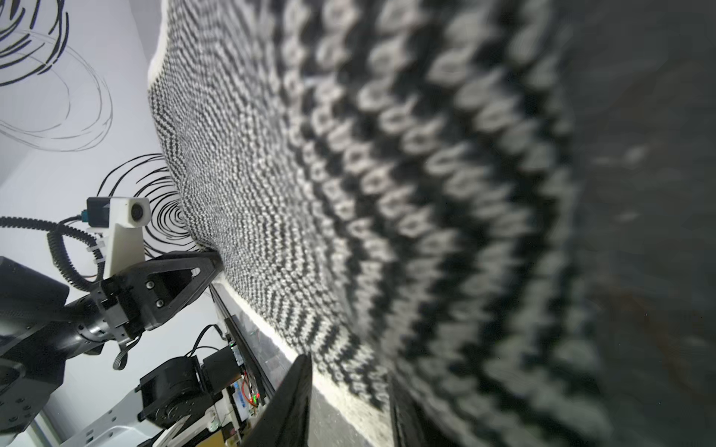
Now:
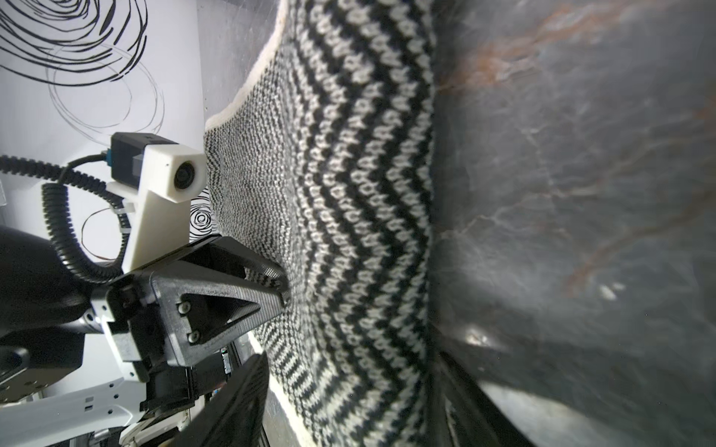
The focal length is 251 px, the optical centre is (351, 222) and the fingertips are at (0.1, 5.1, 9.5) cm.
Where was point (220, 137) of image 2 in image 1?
[167, 88]
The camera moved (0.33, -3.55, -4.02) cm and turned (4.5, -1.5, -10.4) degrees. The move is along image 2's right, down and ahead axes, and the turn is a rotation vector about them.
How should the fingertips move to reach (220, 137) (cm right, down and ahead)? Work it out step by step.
In image 1: (167, 88)
Lens distortion: small
Corrected for the turn = (167, 88) rotated by (-4.5, 1.5, 10.4) degrees = (208, 86)
Shift in y = 86 - 137 = -51 px
Pixels from centre = 86 - 222 = -136 px
Depth = (focal length * move down - pixels from centre * move ahead) / shift = (251 * (-3.55) - (-136) * (-4.02)) / (-51) = (-891.05 - 546.72) / (-51) = -1437.77 / (-51) = 28.2 cm
Right of the camera ≈ -14.7 cm
Down from the camera ≈ -9.0 cm
From the fingertips = (right, down, depth) - fingertips = (-14.7, -9.0, 28.2) - (0.1, 5.1, 9.5) = (-14.8, -14.1, 18.7) cm
Between the fingers? no
